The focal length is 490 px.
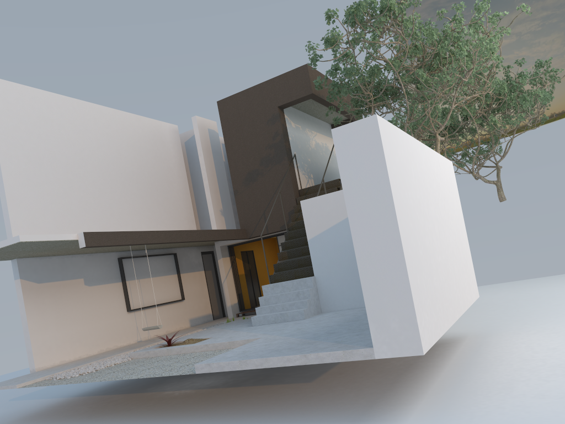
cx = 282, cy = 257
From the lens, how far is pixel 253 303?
48.0 ft

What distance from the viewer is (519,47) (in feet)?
63.9

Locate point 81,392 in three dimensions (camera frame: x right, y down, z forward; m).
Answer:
(-4.16, 2.80, 10.11)

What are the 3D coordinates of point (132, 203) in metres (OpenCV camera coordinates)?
(-3.74, -1.35, 12.18)

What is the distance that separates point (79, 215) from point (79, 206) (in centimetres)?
22

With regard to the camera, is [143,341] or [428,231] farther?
[143,341]

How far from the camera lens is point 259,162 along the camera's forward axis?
492 inches

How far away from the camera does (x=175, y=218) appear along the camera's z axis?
1349 centimetres

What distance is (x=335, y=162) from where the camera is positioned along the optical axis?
587 inches

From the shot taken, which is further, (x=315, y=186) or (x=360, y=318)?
(x=315, y=186)

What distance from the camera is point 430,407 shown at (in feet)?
16.7

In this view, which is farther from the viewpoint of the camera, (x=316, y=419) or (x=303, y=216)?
(x=303, y=216)

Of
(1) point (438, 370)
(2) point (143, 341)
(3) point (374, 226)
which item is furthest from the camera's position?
(2) point (143, 341)

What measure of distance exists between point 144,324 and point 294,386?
5868 millimetres

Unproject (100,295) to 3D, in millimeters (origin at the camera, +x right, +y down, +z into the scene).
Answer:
(-4046, 836, 10841)

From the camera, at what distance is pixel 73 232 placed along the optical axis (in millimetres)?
10510

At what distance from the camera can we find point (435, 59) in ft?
30.4

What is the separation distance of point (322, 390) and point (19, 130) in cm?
798

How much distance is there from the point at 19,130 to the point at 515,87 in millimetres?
13275

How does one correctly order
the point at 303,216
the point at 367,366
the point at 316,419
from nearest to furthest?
1. the point at 316,419
2. the point at 367,366
3. the point at 303,216

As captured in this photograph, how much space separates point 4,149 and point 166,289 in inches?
195

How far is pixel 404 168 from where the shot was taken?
5291mm

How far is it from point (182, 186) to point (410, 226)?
32.8ft
